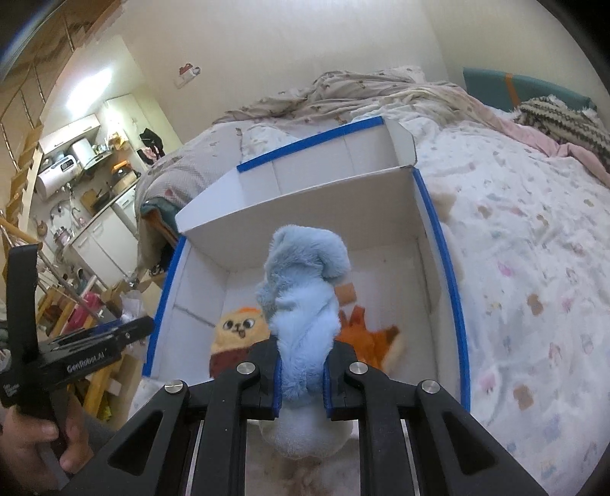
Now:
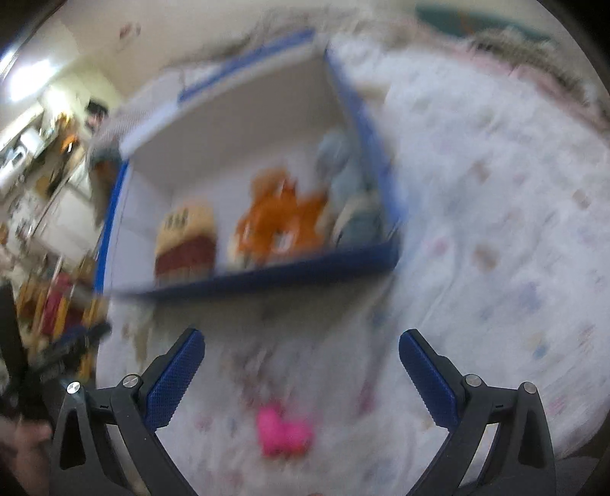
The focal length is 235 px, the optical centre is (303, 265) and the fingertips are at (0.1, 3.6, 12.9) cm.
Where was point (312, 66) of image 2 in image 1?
[397, 182]
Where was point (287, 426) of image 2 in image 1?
out of view
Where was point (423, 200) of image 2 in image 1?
[482, 335]
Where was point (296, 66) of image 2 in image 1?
[380, 179]
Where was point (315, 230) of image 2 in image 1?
[382, 363]
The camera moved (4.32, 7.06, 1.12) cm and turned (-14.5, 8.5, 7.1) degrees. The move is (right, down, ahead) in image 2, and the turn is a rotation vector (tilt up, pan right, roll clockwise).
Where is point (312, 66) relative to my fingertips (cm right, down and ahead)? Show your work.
Match in image 1: (397, 182)
Lens distortion: too large to triangulate
Depth: about 19.1 cm
Right of the camera: about 1.0 cm
Down from the camera: about -22.1 cm
From the fingertips = (right, down, depth) - fingertips = (1.0, -22.1, 19.1) - (0.1, 3.6, 12.9) = (0.9, -25.7, 6.2) cm
Between the fingers? no
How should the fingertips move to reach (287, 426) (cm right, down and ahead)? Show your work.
Match in image 1: out of view, so can't triangulate
Depth: about 16.3 cm
Right of the camera: about -1.4 cm
Down from the camera: about 13.5 cm
From the fingertips = (right, down, depth) - fingertips = (-1.4, 13.5, 16.3) - (0.1, 3.6, 12.9) = (-1.5, 9.9, 3.4) cm
Between the fingers? no
